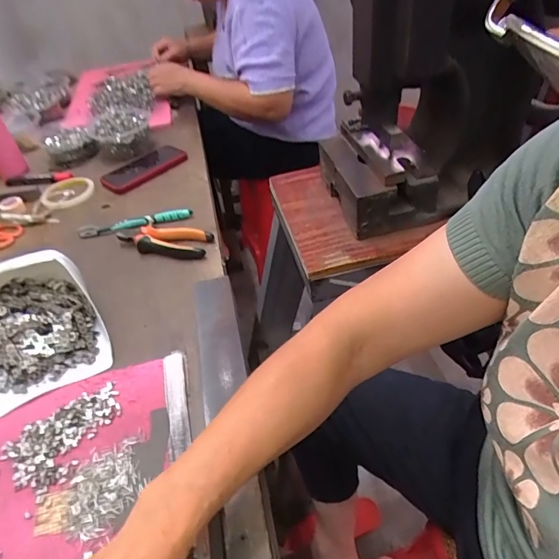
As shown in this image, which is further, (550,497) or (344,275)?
(344,275)

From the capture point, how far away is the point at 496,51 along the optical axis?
573mm

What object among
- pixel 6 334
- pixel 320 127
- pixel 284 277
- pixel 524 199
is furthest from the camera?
pixel 320 127

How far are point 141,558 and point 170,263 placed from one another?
41.4 cm

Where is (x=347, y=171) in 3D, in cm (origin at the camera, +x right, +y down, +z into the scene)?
(10.6, -16.8, 66.8)

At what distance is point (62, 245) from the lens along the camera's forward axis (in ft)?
2.40

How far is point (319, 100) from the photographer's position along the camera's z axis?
1148mm

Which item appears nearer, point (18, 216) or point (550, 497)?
point (550, 497)

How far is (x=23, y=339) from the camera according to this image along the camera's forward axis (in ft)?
1.62

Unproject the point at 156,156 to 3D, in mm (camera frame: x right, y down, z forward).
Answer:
(-266, -266, 925)

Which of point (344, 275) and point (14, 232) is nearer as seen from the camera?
point (344, 275)

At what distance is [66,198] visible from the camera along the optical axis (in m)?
0.82

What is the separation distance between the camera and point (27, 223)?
757 millimetres

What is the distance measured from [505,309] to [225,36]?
101.7 centimetres

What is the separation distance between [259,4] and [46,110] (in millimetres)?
592

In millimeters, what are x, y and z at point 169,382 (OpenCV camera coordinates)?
(-118, 111, 461)

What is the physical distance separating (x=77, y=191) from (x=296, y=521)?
857 millimetres

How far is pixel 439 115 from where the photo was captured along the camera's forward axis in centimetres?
61.1

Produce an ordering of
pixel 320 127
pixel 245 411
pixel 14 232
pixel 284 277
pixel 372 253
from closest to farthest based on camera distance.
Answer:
pixel 245 411 < pixel 372 253 < pixel 14 232 < pixel 284 277 < pixel 320 127

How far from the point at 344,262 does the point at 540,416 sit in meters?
0.38

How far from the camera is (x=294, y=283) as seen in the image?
102.8cm

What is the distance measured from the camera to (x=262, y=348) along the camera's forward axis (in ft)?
3.79

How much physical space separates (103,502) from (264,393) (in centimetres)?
18.0
